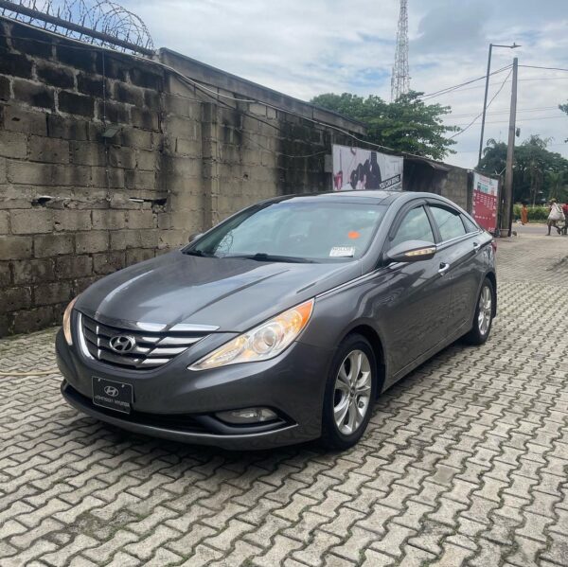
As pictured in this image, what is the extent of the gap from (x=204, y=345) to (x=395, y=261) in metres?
1.56

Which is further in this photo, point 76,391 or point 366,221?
point 366,221

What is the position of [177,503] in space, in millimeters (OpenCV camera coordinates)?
(-515, 1062, 2799)

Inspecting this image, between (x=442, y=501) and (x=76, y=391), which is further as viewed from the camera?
(x=76, y=391)

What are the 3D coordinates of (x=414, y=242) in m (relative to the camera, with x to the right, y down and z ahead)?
(0.88, -0.28, 3.93)

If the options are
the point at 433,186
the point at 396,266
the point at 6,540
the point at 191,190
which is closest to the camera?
the point at 6,540

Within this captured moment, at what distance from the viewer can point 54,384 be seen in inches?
179

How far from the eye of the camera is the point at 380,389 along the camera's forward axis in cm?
376

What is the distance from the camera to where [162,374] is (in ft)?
9.35

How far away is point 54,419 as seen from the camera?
3.84 meters

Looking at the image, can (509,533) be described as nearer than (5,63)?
Yes

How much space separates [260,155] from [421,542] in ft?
24.6

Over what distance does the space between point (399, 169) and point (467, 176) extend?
607 centimetres

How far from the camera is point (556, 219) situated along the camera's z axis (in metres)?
25.6

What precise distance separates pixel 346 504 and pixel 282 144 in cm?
774

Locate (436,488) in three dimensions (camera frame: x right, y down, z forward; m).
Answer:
(0.78, 1.05, 2.97)

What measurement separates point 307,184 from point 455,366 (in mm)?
6030

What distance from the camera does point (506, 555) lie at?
2428mm

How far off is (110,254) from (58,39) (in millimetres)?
2372

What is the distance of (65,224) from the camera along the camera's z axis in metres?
6.30

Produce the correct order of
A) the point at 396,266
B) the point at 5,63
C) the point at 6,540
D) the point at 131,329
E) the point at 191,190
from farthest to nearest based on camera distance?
the point at 191,190 → the point at 5,63 → the point at 396,266 → the point at 131,329 → the point at 6,540

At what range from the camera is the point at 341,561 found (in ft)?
7.79

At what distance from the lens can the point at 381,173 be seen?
12.6 meters
